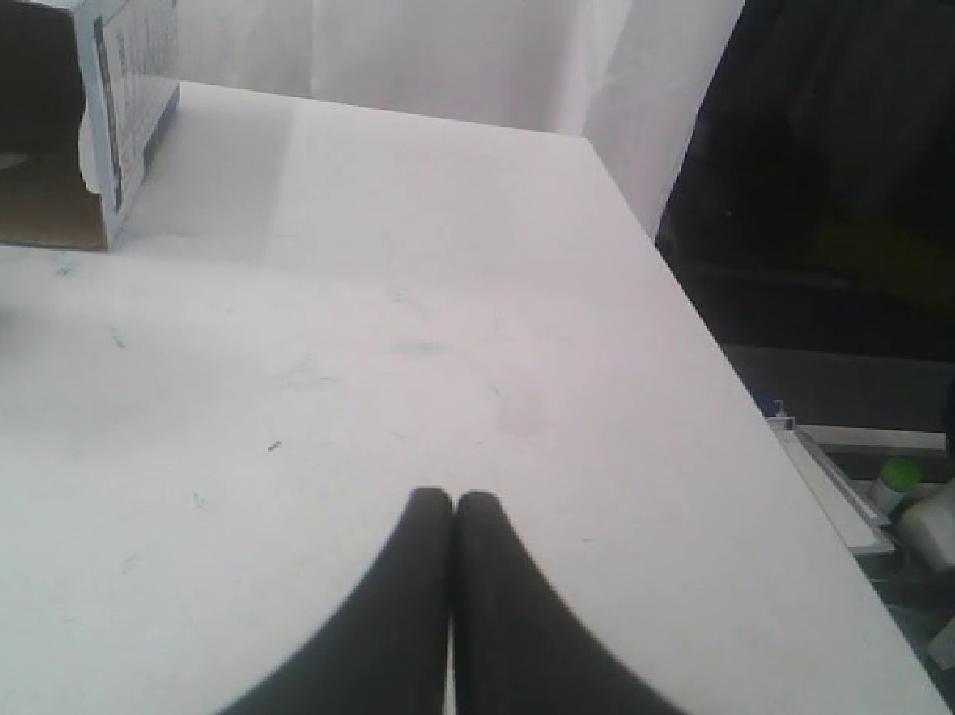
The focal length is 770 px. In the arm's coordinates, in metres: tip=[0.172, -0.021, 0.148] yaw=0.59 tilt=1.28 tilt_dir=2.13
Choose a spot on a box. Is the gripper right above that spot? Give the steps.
Box: at (65, 82)
Spot straight below the gripper: below the image
Offset right in the image ≈ -0.182 m
Offset up in the image ≈ 0.306 m
Image right, in the arm's axes = (cos(yaw), sin(yaw)) = (cos(0.59), sin(0.59)) = (0.831, 0.556)
Image up, in the arm's axes = (-sin(yaw), cos(yaw)) = (-0.556, 0.831)
Move = offset right * image right + offset up * image up = -0.182 * (0.831, 0.556) + 0.306 * (-0.556, 0.831) = (-0.321, 0.153) m
Goal = tip + move = (0.172, -0.021) + (-0.321, 0.153) = (-0.149, 0.132) m
Length of the move = sqrt((-0.321)^2 + 0.153^2) = 0.356 m
Lined up (within 0.02 m)? 0.356 >= 0.02, so no
